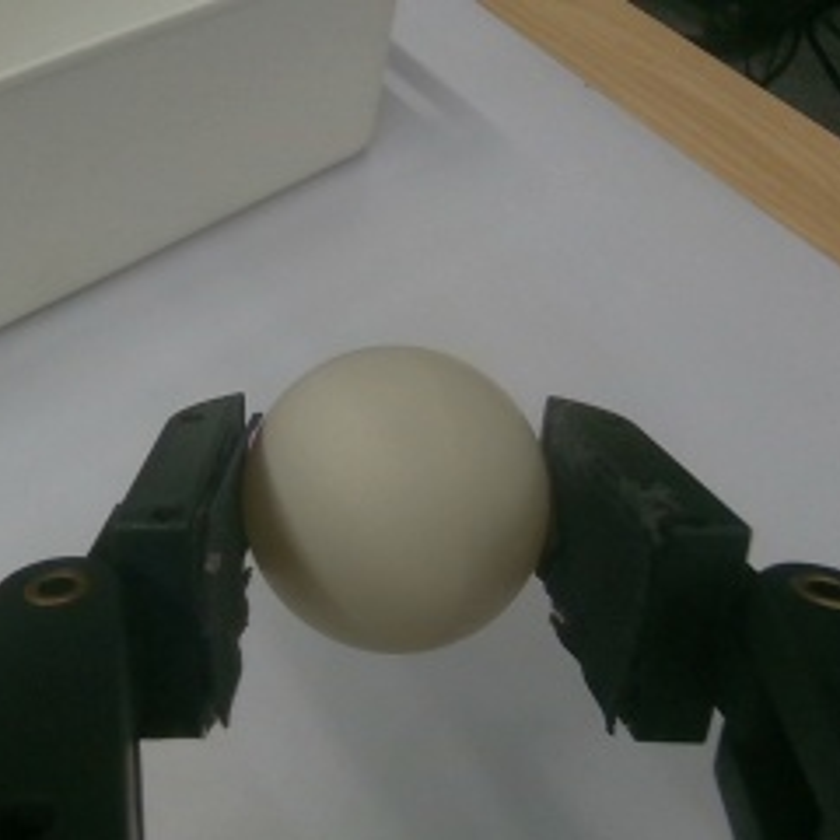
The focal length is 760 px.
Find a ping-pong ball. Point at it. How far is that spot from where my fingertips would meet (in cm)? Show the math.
Where the fingertips would meet: pixel (377, 463), depth ~ 11.2 cm
Ping-pong ball: pixel (390, 502), depth ~ 8.9 cm
Ahead = object depth - fingertip depth = 8.9 - 11.2 = -2.3 cm
Right of the fingertips ~ 0.0 cm
Down from the fingertips ~ 0.3 cm
Distance = sqrt(ahead**2 + right**2 + down**2) = sqrt((-2.3)**2 + 0.0**2 + 0.3**2) = 2.3 cm
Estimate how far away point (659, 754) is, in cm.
21.1
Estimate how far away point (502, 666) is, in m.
0.221
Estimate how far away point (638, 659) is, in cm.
7.7
